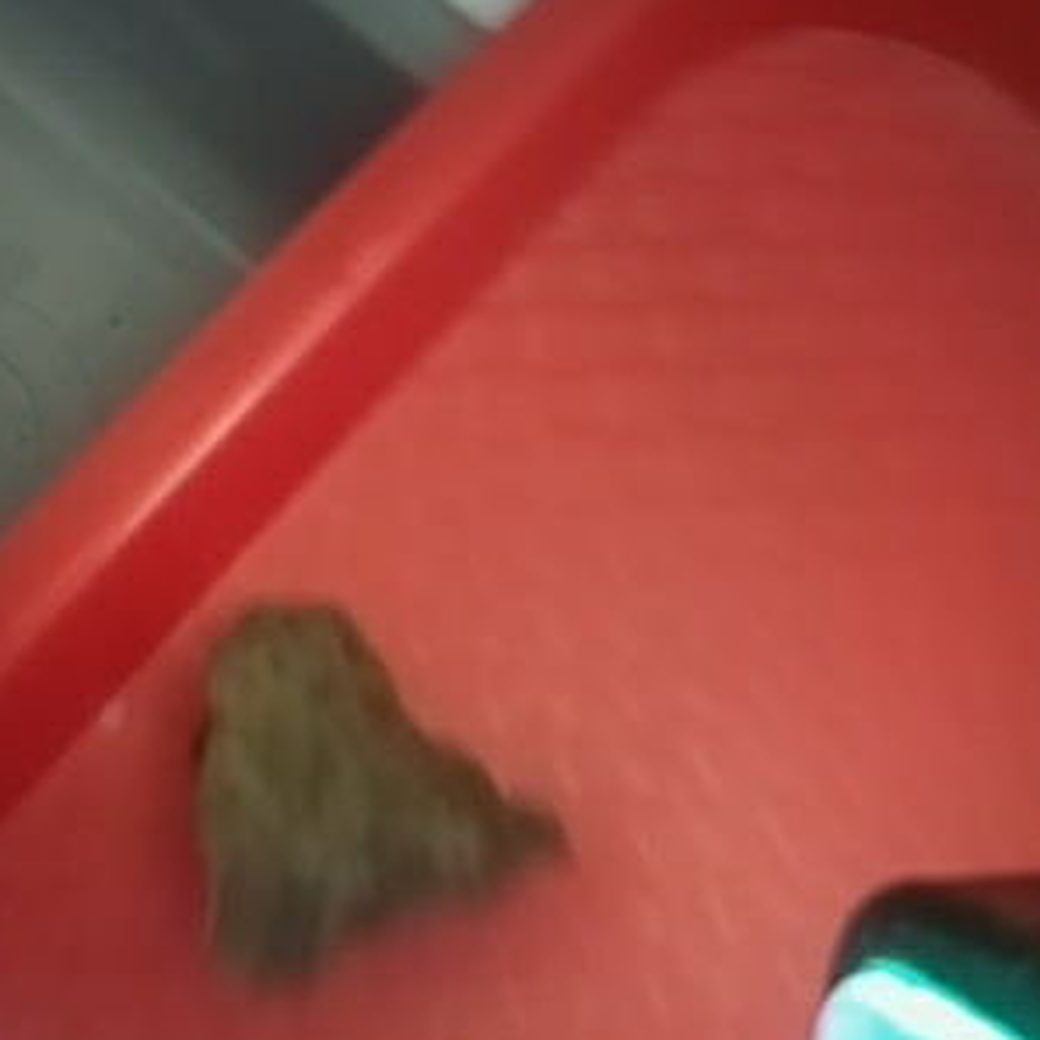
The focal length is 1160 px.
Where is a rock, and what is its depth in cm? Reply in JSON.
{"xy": [327, 796], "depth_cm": 10.6}
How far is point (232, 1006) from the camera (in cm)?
12.9
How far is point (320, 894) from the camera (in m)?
0.10
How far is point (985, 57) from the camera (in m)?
0.15
